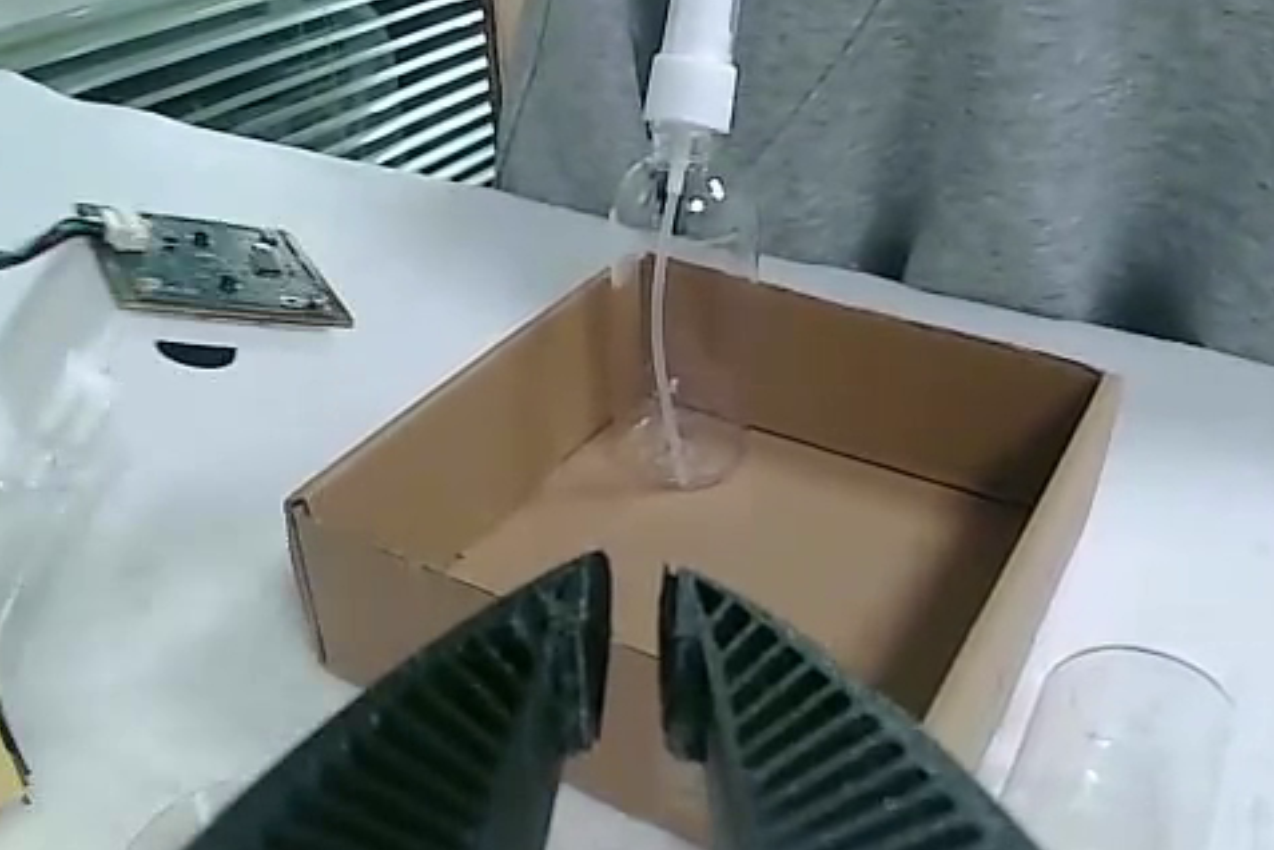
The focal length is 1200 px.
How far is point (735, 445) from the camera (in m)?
0.38
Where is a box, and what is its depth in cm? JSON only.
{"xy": [880, 559], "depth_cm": 34.8}
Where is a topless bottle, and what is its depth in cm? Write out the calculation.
Position in the image: (1123, 776)
Opposite edges: (1011, 765), (1217, 812)
Size in pixels = sqrt((1217 - 1011)^2 + (812 - 765)^2) = 211 px
True size: about 4.6 cm
Depth = focal length * true size / size in pixels = 1200 * 4.6 / 211 = 26.2 cm
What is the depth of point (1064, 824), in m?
0.27
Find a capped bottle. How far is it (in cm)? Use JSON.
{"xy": [679, 295], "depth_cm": 34.7}
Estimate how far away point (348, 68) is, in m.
1.07
